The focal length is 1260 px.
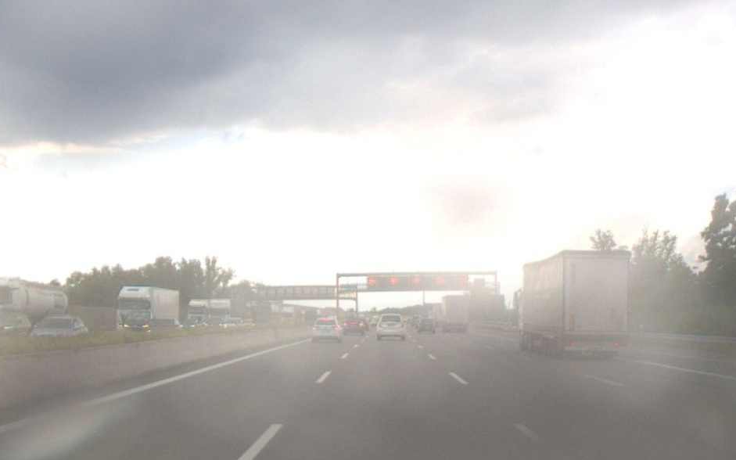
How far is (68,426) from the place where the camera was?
57.6ft

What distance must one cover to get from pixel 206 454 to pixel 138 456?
2.52 feet

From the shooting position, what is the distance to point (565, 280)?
1836 inches

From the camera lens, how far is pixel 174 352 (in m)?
39.1

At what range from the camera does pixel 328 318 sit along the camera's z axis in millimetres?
75104

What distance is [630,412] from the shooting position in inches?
800

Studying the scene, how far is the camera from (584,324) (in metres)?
46.5

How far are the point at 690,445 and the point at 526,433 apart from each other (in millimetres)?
2420

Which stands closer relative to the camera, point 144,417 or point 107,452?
point 107,452

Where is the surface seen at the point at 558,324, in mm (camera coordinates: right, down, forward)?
(7367, 3459, 48376)

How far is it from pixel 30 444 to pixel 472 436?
5511 millimetres

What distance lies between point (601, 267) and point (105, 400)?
1073 inches

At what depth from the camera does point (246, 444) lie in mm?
15103

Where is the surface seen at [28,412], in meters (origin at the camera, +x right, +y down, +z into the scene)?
(-5.33, 2.74, 19.87)

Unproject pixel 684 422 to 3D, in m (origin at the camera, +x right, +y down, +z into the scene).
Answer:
(4.73, 2.73, 18.60)

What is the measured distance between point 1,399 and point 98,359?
24.7ft

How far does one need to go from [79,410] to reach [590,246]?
2902cm

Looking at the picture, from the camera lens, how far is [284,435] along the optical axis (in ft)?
53.6

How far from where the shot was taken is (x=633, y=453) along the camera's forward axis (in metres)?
14.2
